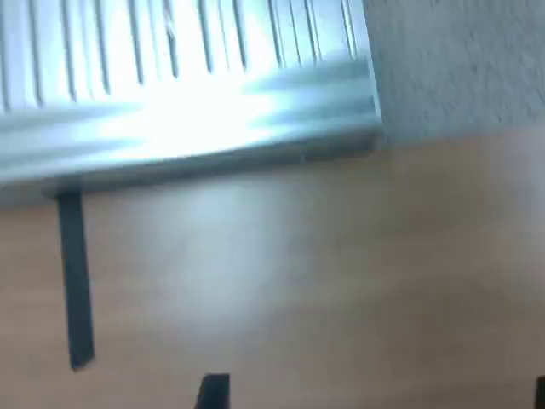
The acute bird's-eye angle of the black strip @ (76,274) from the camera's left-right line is 82 deg.
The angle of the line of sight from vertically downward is 10 deg.
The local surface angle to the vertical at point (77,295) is 90 deg.
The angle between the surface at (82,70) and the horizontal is 6 deg.
